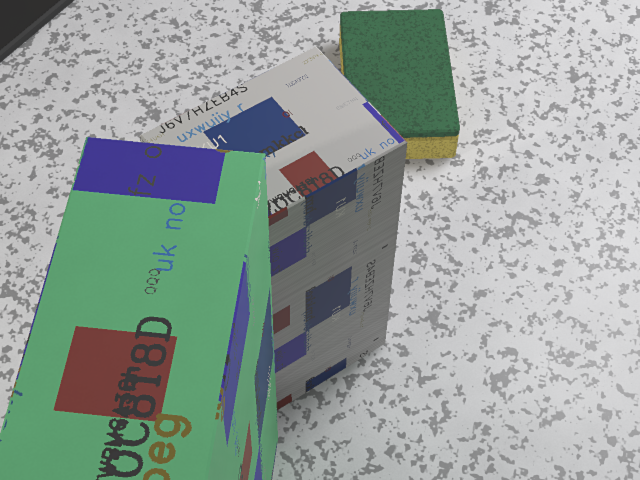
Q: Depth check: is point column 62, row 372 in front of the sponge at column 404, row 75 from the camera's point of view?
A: yes
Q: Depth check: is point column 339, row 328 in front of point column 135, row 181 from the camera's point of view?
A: no
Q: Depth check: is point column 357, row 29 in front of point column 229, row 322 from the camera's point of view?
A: no
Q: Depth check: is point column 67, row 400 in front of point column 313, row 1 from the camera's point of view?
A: yes
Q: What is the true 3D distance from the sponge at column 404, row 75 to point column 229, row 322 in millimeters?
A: 348
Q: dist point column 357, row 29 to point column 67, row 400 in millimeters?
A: 404
